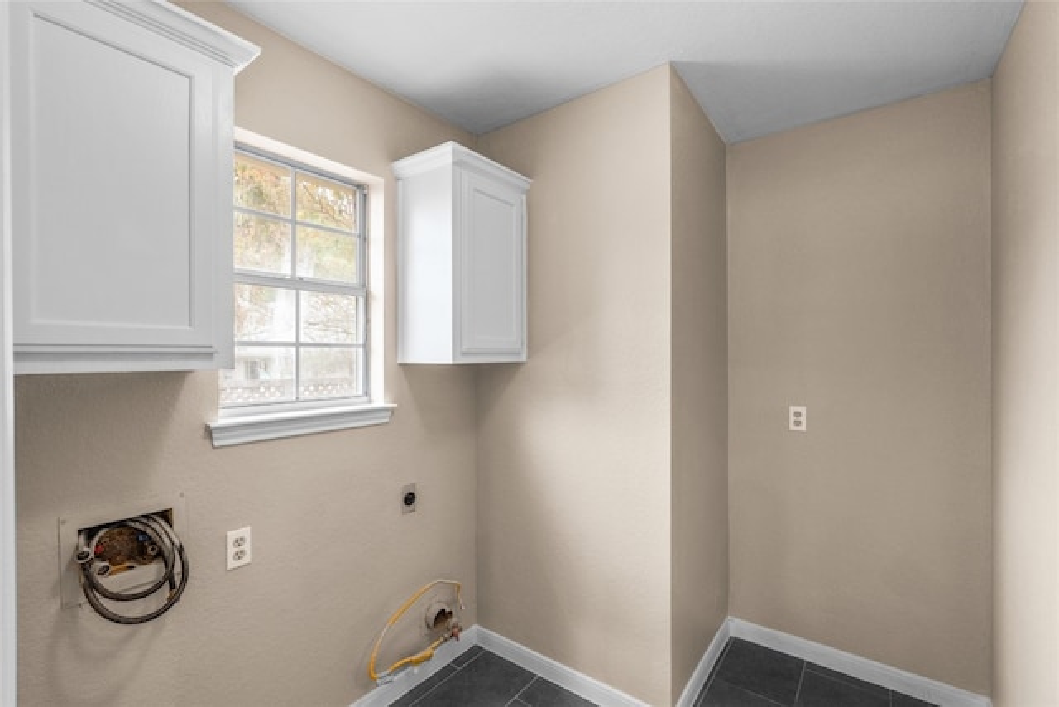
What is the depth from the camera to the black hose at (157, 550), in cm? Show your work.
Edge pixels: (78, 567), (189, 567)
True size across the line of sight ≈ 29.9 cm
Size in pixels = 189 − 78 = 111 px
Focal length ≈ 520 px
Distance from the camera = focal length × true size ÷ size in pixels = 520 × 29.9 ÷ 111 = 140.1 cm
